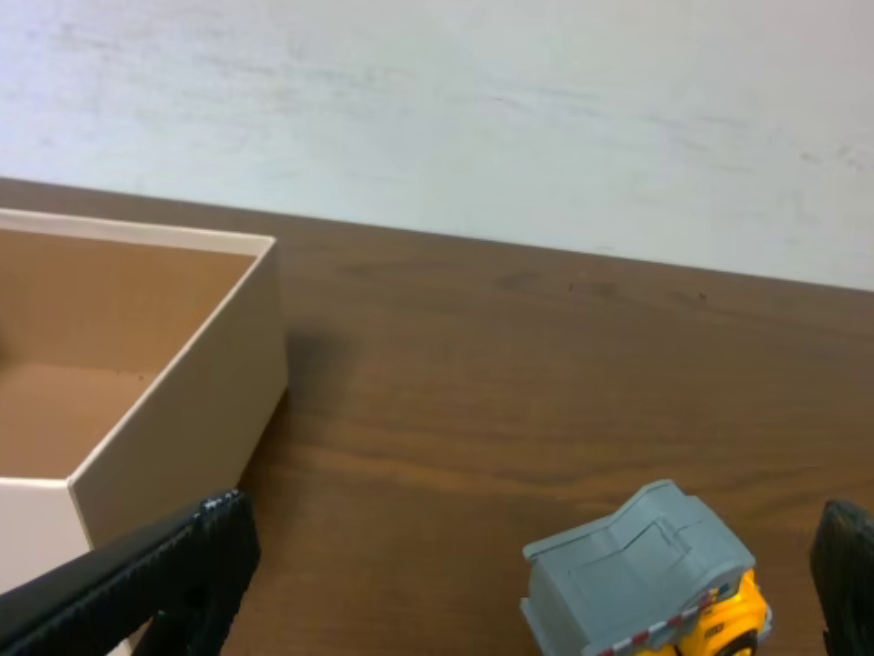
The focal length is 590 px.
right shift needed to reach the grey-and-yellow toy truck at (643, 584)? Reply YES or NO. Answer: YES
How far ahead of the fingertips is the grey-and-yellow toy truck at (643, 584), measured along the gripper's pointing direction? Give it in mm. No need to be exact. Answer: 83 millimeters
